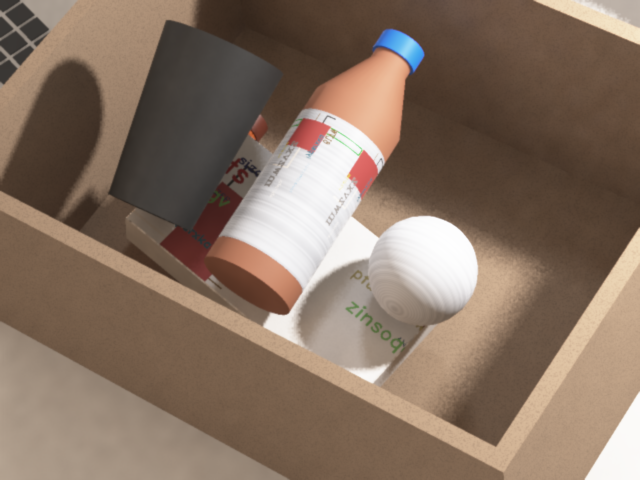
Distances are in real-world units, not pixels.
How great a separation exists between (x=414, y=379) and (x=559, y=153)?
191 millimetres

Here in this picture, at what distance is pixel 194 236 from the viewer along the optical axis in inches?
49.01

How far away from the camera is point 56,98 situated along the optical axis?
1.266 metres

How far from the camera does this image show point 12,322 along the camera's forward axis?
1.323 metres

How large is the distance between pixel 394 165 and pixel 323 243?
188 mm

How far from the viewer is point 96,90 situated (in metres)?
1.305

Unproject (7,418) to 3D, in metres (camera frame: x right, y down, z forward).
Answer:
(-0.204, 0.116, 1.293)

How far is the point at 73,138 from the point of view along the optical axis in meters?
1.306

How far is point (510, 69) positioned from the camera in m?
1.296

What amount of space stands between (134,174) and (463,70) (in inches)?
10.14

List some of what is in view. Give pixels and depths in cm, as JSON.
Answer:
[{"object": "bottle", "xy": [315, 179], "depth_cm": 119.2}, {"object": "ball", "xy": [422, 271], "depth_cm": 117.6}]

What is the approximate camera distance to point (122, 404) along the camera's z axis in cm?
129.0

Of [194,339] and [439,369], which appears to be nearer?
[194,339]

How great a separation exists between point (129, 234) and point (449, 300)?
21.8cm

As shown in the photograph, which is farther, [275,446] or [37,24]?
[37,24]

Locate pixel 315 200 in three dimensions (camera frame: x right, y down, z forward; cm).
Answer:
(-0.3, -2.4, 118.9)

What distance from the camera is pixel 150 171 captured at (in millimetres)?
1193

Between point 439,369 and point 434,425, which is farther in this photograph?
point 439,369
